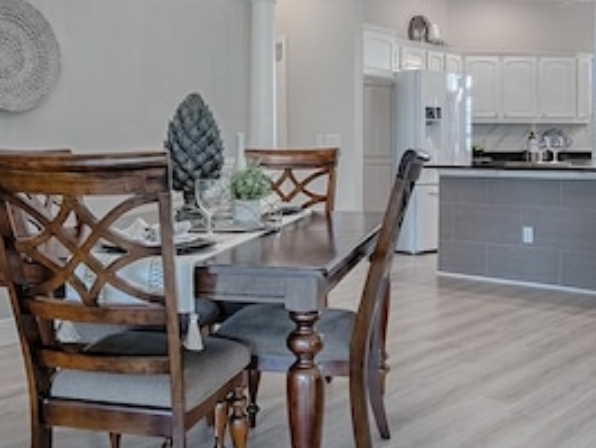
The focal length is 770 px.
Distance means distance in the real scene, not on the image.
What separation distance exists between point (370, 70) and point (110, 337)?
17.6ft

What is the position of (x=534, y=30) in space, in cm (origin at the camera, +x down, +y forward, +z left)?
(-231, 890, -281)

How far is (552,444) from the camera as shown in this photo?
267cm

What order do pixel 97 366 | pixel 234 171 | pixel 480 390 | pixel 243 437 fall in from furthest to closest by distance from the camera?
1. pixel 480 390
2. pixel 234 171
3. pixel 243 437
4. pixel 97 366

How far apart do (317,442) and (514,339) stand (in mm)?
2469

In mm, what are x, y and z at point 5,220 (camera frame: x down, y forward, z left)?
(-11, 1761, 667)

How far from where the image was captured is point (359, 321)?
2.26 meters

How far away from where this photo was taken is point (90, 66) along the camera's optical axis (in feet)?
13.8

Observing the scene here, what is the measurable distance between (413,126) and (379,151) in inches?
16.5

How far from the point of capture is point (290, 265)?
1.84 meters

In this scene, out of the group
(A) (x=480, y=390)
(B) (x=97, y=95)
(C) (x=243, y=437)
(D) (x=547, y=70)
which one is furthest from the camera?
(D) (x=547, y=70)

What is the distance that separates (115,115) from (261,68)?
1129 millimetres

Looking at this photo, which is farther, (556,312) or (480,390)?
(556,312)

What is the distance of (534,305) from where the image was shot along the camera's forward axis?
195 inches

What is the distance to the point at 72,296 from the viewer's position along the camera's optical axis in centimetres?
255

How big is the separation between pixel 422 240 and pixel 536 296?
86.4 inches

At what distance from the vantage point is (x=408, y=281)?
5.87 meters

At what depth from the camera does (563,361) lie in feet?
12.1

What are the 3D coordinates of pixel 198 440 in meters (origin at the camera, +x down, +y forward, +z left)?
(0.75, 2.75, 0.35)

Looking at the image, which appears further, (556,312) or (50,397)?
(556,312)

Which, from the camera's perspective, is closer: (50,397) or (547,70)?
(50,397)

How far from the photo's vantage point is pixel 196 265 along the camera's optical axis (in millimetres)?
1873

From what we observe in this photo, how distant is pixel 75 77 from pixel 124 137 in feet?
1.47
